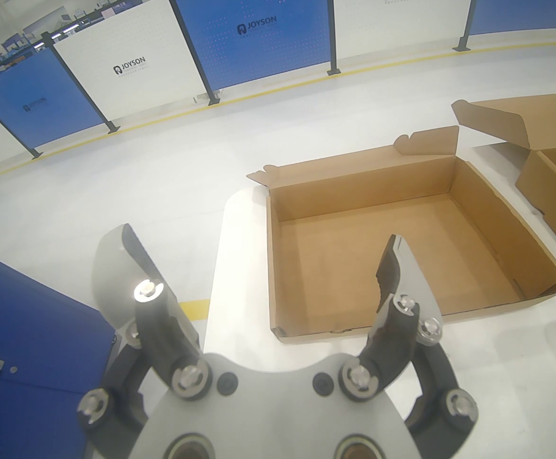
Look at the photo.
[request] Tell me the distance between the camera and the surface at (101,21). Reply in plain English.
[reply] About 2.11 m from the camera.
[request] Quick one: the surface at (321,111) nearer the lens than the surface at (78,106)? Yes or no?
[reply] Yes.
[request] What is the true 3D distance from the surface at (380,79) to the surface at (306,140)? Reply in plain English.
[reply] I'd say 1.33 m.
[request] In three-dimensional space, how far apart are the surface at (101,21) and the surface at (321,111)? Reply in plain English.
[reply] roughly 2.49 m
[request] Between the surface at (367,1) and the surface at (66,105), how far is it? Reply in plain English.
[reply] About 3.80 m.
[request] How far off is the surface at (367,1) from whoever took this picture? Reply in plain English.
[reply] Around 2.12 m.
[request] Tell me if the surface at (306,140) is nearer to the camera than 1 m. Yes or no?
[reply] No.
